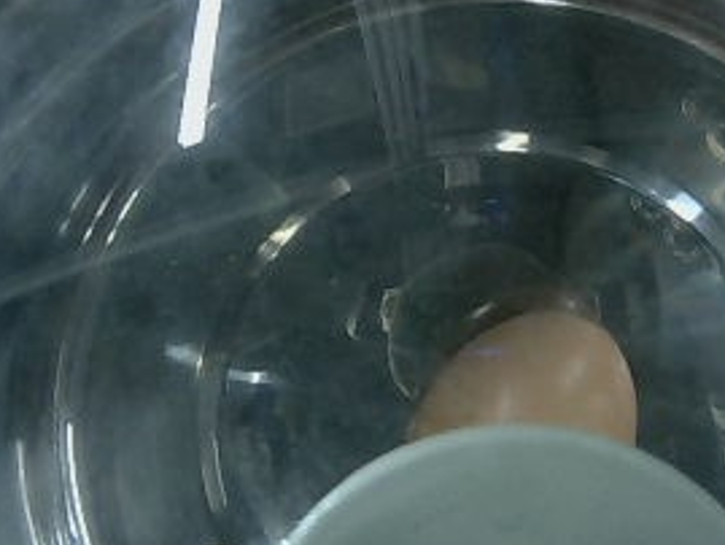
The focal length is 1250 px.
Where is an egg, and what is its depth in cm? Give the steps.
Pixel: (551, 365)
Endpoints: (439, 373), (633, 378)
Size in the image = √((633 − 439)² + (378 − 373)²) = 194 px
Real size ≈ 4.0 cm
Depth = focal length × real size / size in the image = 1250 × 4.0 / 194 = 25.8 cm
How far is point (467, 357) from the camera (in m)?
0.258
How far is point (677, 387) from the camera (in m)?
0.271
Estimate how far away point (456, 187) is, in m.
0.263
